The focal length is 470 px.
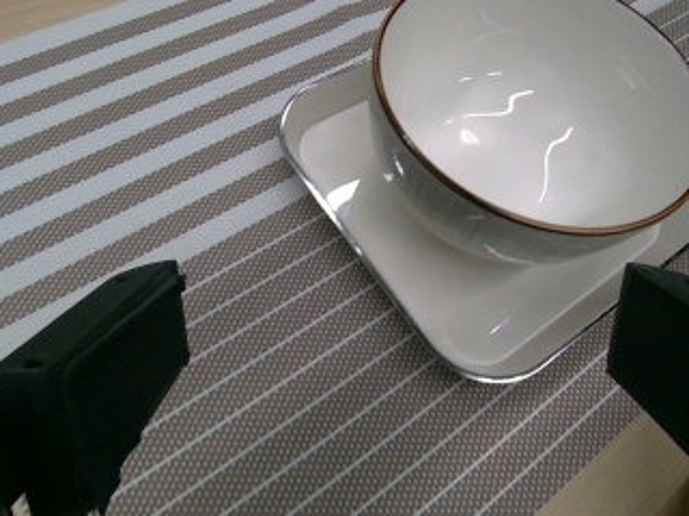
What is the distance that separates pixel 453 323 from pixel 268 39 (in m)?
0.174

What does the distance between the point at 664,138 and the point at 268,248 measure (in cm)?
15.3

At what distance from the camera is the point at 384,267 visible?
194 millimetres

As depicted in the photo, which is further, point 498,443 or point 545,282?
point 545,282

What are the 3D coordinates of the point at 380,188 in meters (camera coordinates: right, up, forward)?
(0.016, 0.031, 0.210)

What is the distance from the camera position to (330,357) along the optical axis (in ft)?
0.591

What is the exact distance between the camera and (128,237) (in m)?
0.194

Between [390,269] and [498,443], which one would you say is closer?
[498,443]

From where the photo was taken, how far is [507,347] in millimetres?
185

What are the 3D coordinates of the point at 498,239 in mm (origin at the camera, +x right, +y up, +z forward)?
(48, 6, 145)

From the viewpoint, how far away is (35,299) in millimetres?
181

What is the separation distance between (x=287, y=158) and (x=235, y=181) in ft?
0.093

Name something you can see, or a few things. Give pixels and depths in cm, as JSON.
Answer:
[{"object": "square white plate", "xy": [457, 312], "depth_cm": 18.9}]

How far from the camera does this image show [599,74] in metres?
0.173

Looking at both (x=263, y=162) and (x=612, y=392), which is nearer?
(x=612, y=392)

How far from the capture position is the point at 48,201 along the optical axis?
0.198m

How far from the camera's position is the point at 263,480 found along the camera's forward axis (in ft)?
0.529

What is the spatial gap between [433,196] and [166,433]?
123 millimetres
